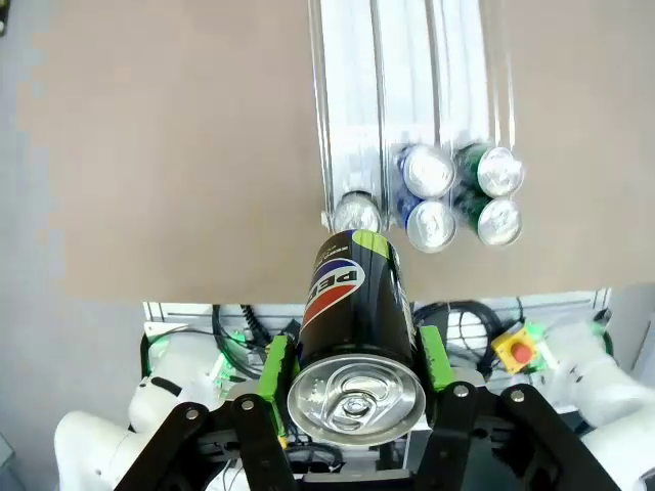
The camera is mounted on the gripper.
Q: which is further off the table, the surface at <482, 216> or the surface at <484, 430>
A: the surface at <484, 430>
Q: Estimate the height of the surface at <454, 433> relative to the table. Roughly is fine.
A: 432 millimeters
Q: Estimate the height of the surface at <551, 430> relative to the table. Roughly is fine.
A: 435 millimeters
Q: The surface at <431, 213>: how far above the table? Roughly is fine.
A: 144 millimeters
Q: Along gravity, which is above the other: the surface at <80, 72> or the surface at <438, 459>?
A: the surface at <438, 459>
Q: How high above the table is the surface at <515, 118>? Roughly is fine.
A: 0 millimeters
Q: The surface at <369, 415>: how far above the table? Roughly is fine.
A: 400 millimeters
